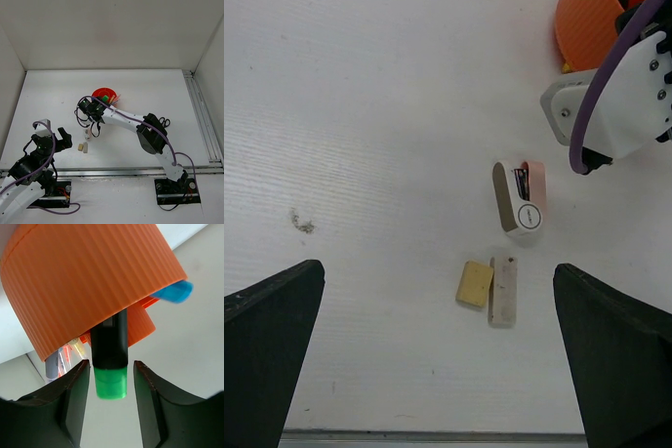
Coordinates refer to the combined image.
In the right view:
How much approach distance remains between the fingertips and the yellow-tan eraser at <474, 283>? No need to be exact. Tell me briefly.
73 mm.

Report the distance the pale eraser at <503, 291> lies ahead of the fingertips along the gripper's heading. No need to be exact. Tell me briefly.
71 mm along the approach axis.

Do we move right or left to line up with the pale eraser at <503, 291>? Tell me briefly.
Looks like right.

Left or right: where is the yellow-tan eraser at <474, 283> relative to the jaws? Tell me briefly.
Right for the yellow-tan eraser at <474, 283>.

